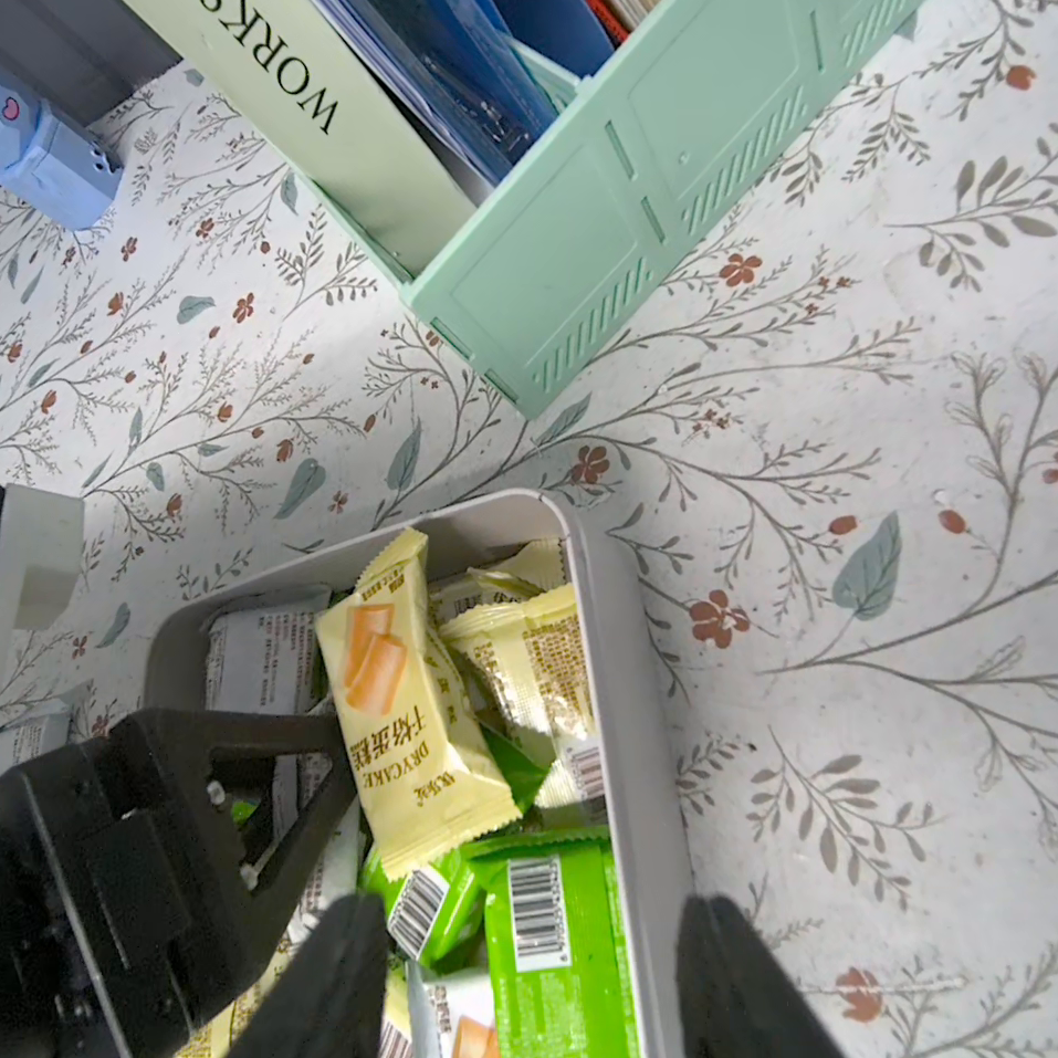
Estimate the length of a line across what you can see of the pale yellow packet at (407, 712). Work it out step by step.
Actual span ~ 8.2 cm
Edge pixels: (361, 576), (454, 847)
Span in the image = sqrt((454 - 361)**2 + (847 - 576)**2) = 287 px
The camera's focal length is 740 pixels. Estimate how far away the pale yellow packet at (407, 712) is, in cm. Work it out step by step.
Depth = focal length * actual span / span in the image = 740 * 8.2 / 287 = 21.1 cm
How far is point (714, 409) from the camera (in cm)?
27.8
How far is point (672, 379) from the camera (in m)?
0.291
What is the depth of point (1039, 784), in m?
0.202
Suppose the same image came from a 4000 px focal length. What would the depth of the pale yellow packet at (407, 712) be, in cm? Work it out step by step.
Depth = focal length * actual span / span in the image = 4000 * 8.2 / 287 = 114.3 cm
